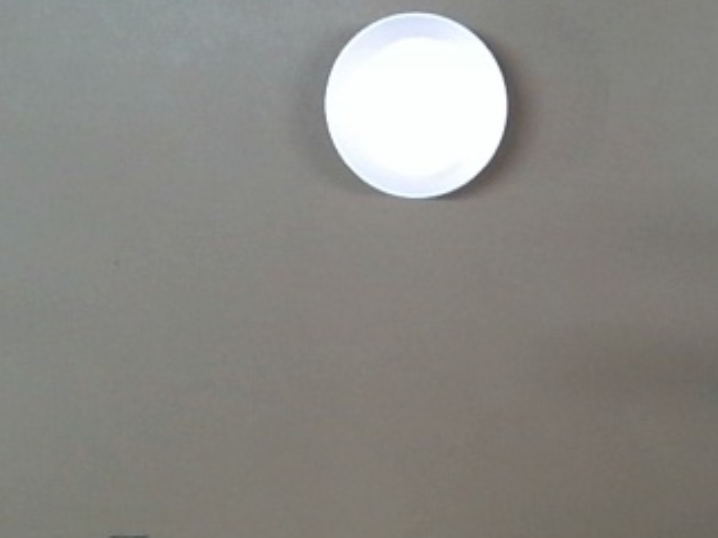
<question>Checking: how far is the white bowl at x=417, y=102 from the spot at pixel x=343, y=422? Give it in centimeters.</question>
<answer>24.4</answer>
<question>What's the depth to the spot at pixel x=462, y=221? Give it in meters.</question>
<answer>0.626</answer>
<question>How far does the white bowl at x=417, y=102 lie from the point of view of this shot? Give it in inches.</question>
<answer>24.0</answer>
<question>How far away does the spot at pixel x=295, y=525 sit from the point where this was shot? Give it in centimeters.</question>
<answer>68.8</answer>
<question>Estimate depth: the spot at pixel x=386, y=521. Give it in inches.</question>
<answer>26.6</answer>
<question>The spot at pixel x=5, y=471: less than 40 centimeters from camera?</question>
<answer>No</answer>
